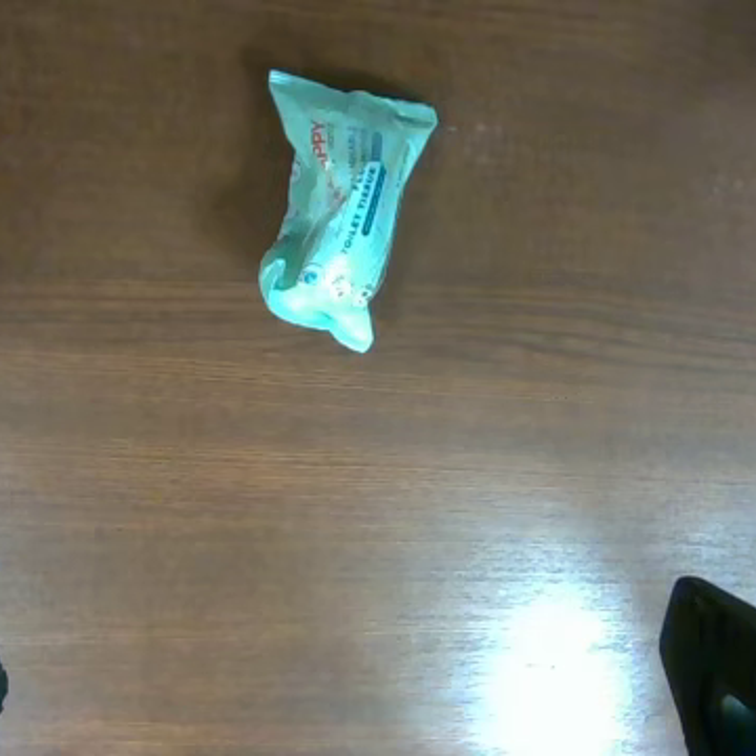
how far forward along the tool axis is the green wipes packet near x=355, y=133 relative to the finger tips
260 mm
Determine, in the wrist camera frame, whether the TCP must shift up or down to point straight at the green wipes packet.
up
Does the end effector need a leftward or rightward shift to align with the green wipes packet?
right
